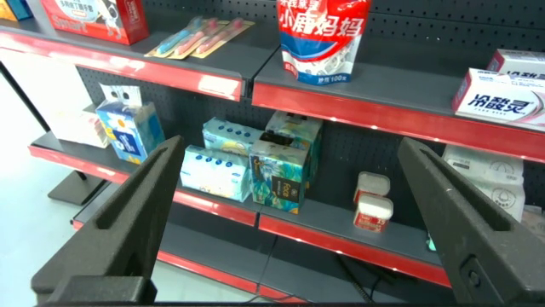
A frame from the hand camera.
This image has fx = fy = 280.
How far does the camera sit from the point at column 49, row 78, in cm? Close to 131.3 cm.
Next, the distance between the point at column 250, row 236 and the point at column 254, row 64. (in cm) The distance is about 91.2 cm.
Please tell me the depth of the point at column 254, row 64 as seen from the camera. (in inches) Depth: 21.1 in.
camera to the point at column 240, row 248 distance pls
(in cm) The depth is 123.2 cm.
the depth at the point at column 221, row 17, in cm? The point at column 221, row 17 sits about 77.2 cm away.
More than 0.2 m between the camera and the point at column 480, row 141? yep
